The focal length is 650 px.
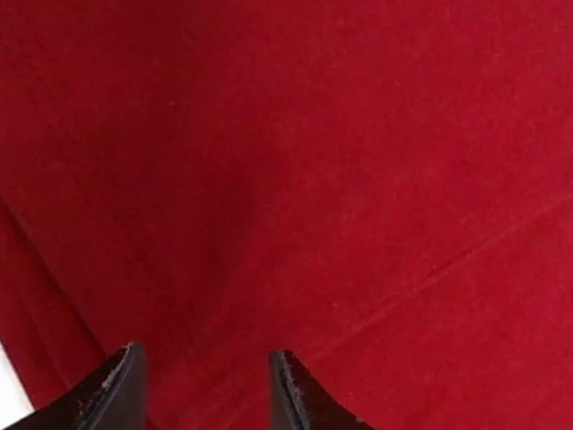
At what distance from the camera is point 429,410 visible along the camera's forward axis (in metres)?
0.22

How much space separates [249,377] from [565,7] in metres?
0.14

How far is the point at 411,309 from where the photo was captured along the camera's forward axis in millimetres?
203

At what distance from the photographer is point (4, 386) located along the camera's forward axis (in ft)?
0.52

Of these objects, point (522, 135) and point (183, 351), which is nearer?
point (183, 351)

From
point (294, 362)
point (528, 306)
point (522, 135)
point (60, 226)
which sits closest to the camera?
point (294, 362)

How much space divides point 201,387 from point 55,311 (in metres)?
0.05

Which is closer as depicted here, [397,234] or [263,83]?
[263,83]

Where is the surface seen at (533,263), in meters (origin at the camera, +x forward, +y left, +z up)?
(0.219, -0.080, -0.016)

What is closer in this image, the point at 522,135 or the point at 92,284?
the point at 92,284

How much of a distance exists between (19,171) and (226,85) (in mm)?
54

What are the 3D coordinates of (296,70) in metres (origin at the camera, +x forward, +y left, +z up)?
(0.168, -0.002, 0.036)

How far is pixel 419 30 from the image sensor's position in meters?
0.18

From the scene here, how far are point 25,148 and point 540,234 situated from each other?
0.523 feet

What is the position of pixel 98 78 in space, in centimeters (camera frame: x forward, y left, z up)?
(15.0, 4.3, 3.1)

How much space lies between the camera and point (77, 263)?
0.514 ft

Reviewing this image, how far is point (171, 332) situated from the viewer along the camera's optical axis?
0.562 ft

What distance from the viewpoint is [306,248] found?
0.18m

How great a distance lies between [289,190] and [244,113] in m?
0.02

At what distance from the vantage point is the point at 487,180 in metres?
0.20

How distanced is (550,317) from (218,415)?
0.12 meters

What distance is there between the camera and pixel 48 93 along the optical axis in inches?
5.75

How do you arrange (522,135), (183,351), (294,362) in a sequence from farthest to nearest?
(522,135)
(183,351)
(294,362)
